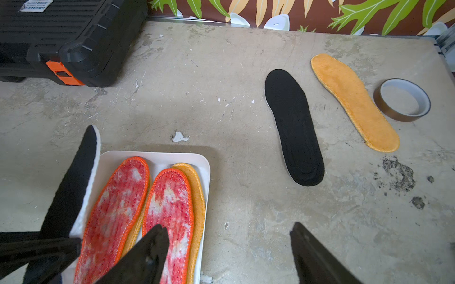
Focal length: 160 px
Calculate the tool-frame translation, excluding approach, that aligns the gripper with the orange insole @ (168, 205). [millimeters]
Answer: 89 millimeters left, then 100 millimeters down
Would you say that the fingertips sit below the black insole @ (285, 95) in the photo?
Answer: Yes
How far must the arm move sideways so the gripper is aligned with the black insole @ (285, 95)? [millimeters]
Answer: 118 millimeters right
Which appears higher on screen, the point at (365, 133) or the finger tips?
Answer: The point at (365, 133)
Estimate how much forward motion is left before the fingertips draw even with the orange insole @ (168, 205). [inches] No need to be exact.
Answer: Around 4 inches
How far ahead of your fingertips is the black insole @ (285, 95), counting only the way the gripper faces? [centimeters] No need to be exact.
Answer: Around 27 centimeters
